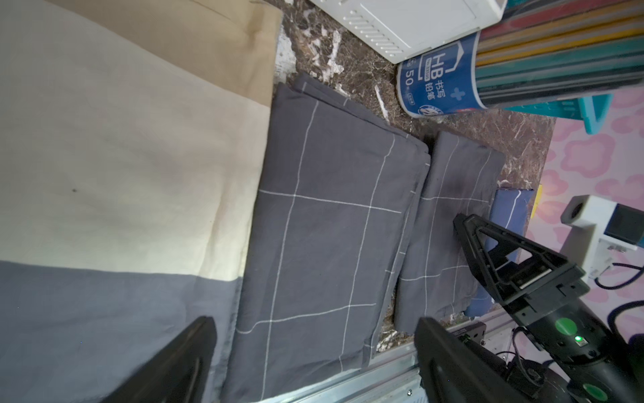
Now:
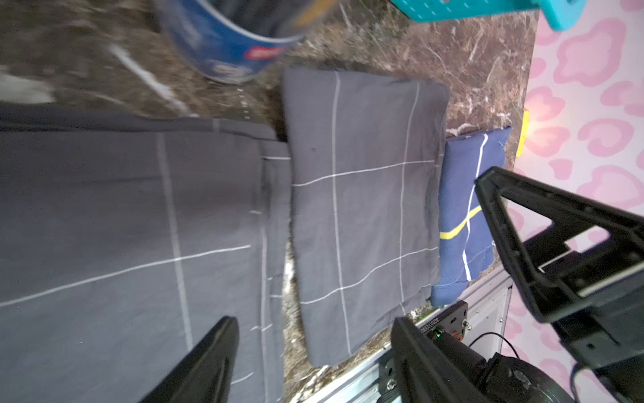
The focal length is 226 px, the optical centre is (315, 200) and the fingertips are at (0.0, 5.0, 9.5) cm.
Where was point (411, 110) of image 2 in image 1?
[483, 166]
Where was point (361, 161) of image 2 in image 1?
[452, 191]
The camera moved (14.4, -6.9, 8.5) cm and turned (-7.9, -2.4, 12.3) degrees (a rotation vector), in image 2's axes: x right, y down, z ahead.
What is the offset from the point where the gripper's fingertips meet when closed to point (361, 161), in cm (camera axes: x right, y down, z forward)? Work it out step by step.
In image 1: (452, 191)
Lens distortion: small
With the camera's turn undone = (452, 191) rotated by (7.9, 2.4, -12.3) degrees = (460, 127)
Parallax in x = 460 - 361 = 99 px
Pixels from centre = 460 - 315 = 145 px
Depth = (focal length × move right - pixels from centre × move ahead) / parallax = (226 × 14.4 - 145 × 8.5) / 99 = (3254.4 - 1232.5) / 99 = 2021.9 / 99 = 20.4 cm
Right of the camera ≈ 4.1 cm
Down from the camera ≈ -3.3 cm
Offset = (right, down, depth) - fingertips = (4.1, -3.3, 20.4) - (0.0, 5.0, 9.5) = (4.1, -8.3, 10.9) cm
Between the fingers? no
